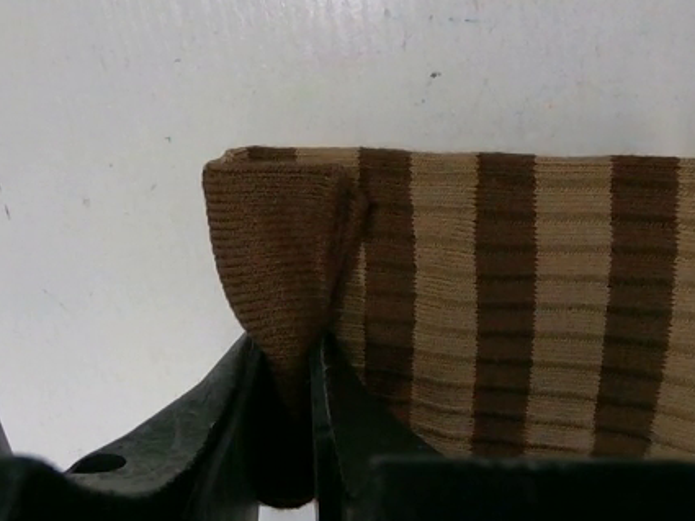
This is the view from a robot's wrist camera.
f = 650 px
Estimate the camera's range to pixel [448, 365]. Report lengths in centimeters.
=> 13.8
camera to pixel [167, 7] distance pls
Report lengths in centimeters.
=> 14.1
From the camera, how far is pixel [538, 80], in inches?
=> 4.9
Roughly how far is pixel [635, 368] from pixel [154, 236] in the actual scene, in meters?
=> 0.114
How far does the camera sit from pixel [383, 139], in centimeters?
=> 13.7
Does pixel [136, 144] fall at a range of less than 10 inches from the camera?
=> yes
